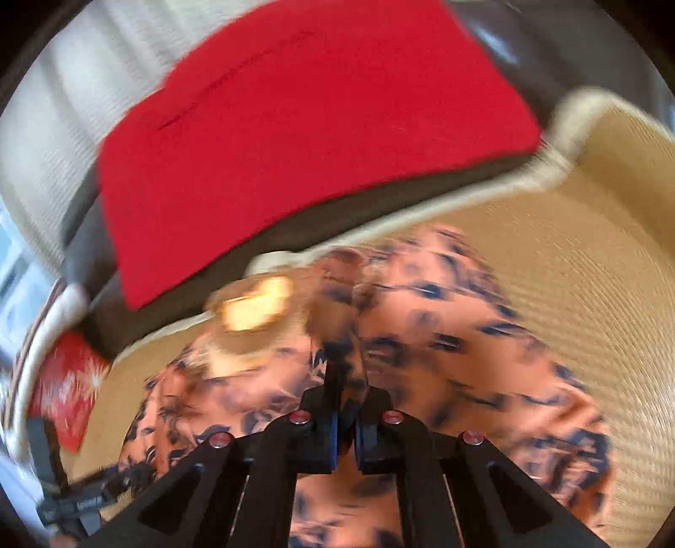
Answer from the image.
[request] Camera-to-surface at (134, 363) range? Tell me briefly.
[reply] That's 415 mm.
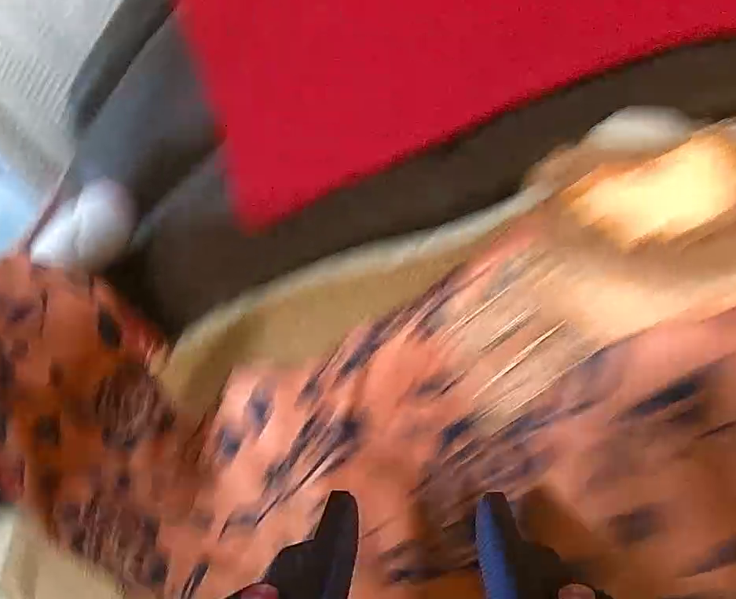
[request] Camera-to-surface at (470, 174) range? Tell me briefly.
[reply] That's 385 mm.
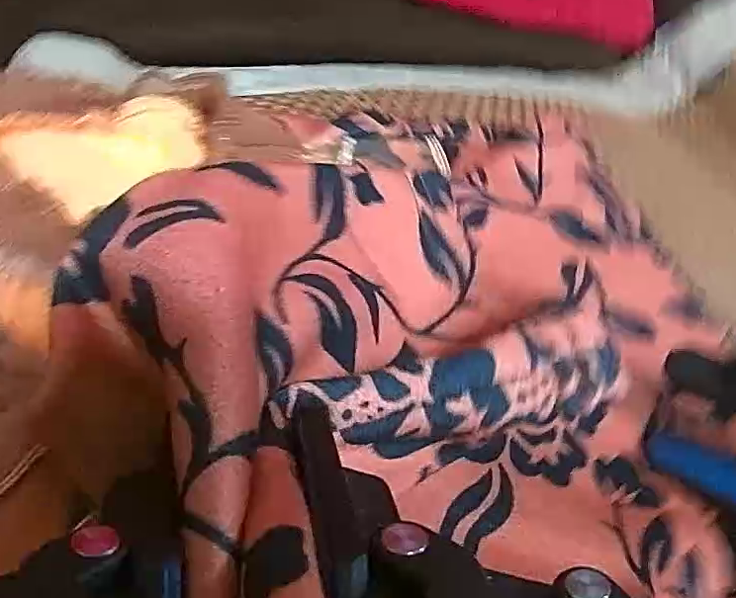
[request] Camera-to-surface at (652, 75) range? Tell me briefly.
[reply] That's 508 mm.
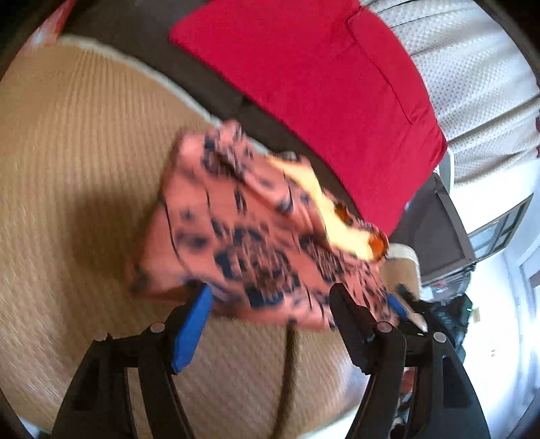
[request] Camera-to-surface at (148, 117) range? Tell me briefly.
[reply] That's 187 mm.
